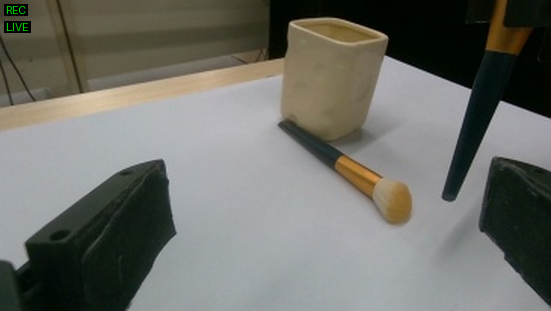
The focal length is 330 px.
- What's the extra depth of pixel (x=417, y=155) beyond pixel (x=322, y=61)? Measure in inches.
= 2.0
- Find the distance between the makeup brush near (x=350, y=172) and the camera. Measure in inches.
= 11.3
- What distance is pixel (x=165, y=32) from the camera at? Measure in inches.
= 56.6
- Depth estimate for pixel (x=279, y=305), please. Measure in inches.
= 7.7
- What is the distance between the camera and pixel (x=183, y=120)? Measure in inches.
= 14.1
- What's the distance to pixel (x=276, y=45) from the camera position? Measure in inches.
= 53.2
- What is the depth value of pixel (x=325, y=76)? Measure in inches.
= 11.8
